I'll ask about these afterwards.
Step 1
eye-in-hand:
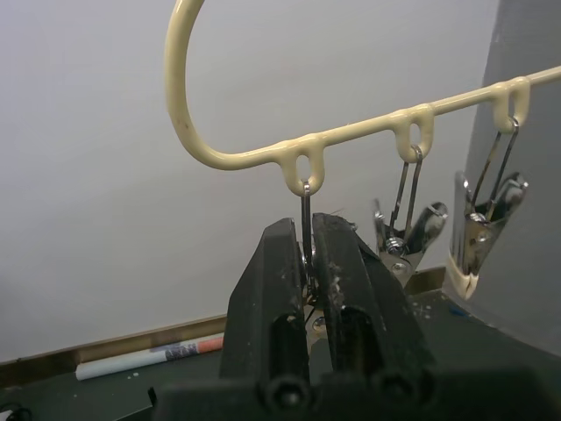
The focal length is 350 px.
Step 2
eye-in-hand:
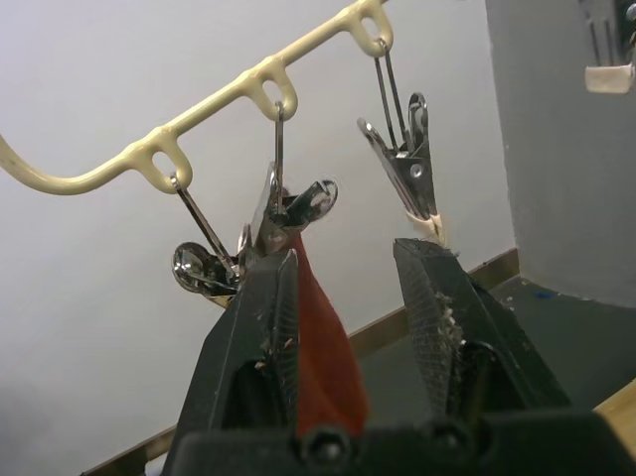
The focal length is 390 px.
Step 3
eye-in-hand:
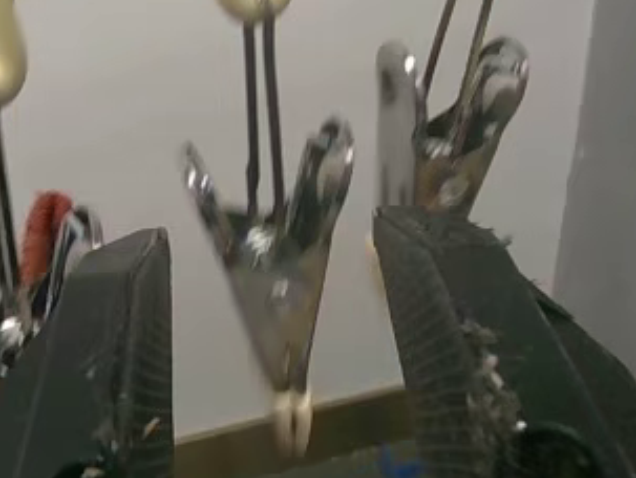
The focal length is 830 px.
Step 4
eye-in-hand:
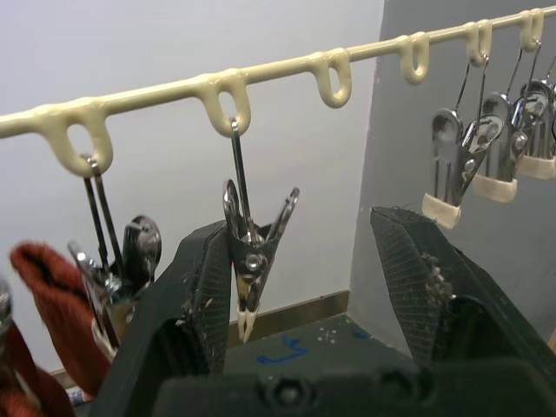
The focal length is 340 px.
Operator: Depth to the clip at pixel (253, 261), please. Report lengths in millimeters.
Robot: 104 mm
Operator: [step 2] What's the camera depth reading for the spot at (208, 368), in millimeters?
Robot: 66 mm
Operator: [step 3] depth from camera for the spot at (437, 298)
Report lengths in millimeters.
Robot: 81 mm
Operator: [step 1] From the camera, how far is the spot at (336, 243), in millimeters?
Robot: 82 mm
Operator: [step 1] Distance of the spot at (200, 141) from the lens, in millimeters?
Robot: 90 mm
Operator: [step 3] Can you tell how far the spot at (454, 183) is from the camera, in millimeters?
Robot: 227 mm
